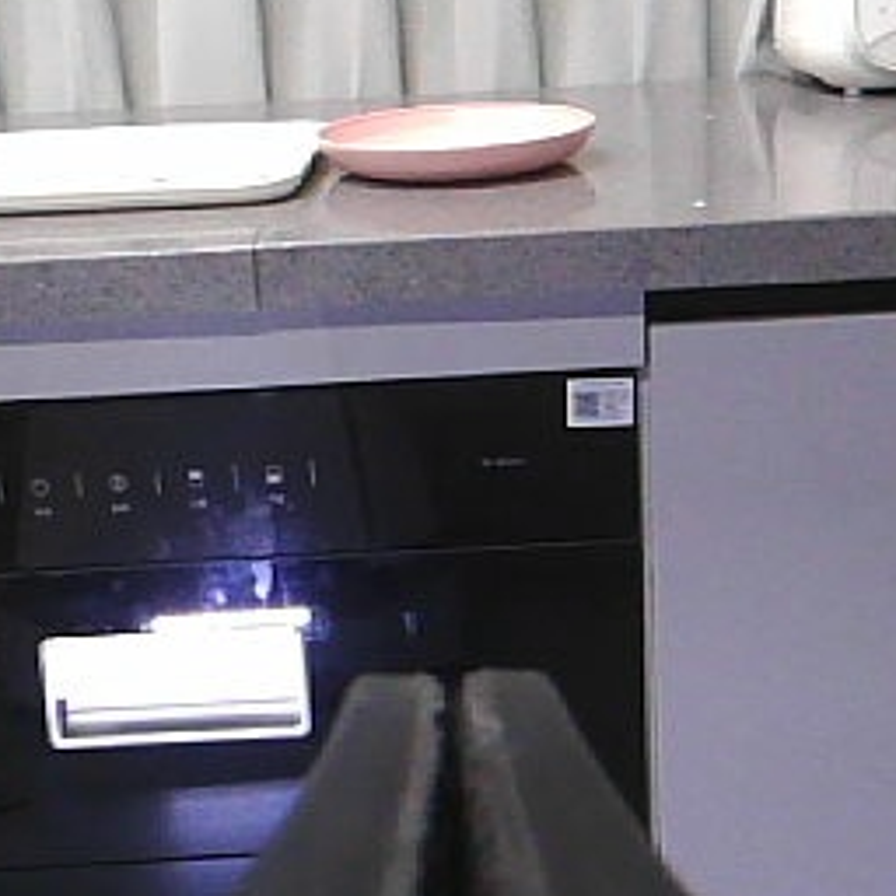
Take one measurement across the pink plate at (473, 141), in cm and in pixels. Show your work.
Real span: about 19.5 cm
Opposite edges: (323, 141), (586, 141)
Span in the image = 586 - 323 = 263 px
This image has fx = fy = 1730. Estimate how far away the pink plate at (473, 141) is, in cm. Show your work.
Distance = focal length * real span / span in the image = 1730 * 19.5 / 263 = 128.3 cm
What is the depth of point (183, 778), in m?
1.122
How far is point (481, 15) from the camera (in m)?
1.602
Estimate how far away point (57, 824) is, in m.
1.131
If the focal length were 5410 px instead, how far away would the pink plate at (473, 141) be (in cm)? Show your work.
Distance = focal length * real span / span in the image = 5410 * 19.5 / 263 = 401.1 cm
